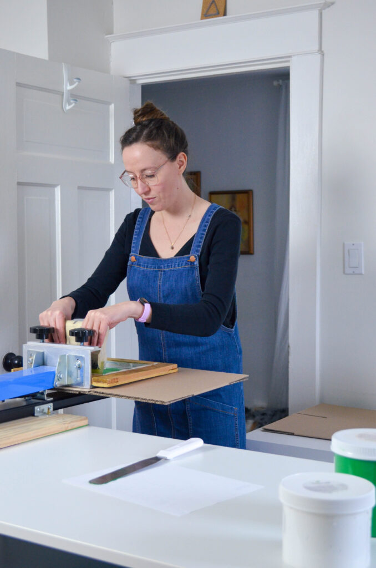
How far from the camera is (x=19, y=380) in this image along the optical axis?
145cm

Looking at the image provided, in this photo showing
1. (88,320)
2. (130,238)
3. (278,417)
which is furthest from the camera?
(278,417)

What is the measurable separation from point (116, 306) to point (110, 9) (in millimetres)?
1968

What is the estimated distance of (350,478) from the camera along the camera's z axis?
34.1 inches

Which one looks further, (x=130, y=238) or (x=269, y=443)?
(x=269, y=443)

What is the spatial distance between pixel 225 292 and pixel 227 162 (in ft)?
10.8

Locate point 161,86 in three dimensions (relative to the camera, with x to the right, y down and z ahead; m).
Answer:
(-0.20, -1.44, 4.93)

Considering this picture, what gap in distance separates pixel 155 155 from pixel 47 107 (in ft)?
3.14

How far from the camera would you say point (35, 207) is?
257 cm

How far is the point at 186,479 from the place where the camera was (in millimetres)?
1119

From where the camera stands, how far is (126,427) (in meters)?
3.03

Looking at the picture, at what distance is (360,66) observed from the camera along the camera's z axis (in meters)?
2.55

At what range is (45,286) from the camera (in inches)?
104

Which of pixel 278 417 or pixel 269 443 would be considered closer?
pixel 269 443

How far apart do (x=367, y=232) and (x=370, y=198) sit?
0.13 m

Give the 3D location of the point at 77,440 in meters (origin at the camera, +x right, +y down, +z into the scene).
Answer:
(-0.22, 0.31, 1.37)

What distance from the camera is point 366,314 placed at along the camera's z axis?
2609 millimetres

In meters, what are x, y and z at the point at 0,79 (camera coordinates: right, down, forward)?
(-0.66, -0.72, 2.37)

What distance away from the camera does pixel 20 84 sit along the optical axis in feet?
8.10

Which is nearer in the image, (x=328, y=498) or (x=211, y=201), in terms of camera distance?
(x=328, y=498)

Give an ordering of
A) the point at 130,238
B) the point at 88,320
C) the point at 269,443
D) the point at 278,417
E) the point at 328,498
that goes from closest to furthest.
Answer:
the point at 328,498 < the point at 88,320 < the point at 130,238 < the point at 269,443 < the point at 278,417

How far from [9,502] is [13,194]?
1591 mm

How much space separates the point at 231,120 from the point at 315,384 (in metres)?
2.68
